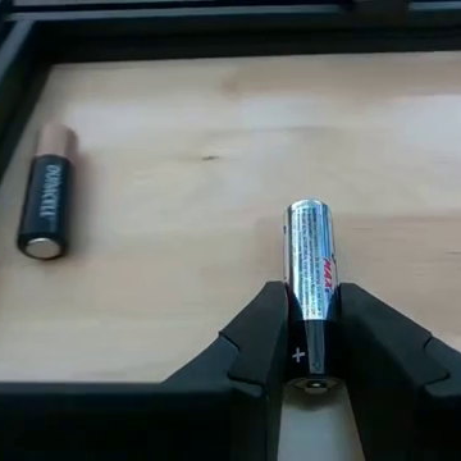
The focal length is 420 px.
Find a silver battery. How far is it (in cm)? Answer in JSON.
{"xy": [311, 274], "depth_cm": 10.4}
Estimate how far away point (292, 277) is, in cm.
10.6
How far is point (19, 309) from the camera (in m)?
0.117
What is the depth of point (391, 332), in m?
0.077
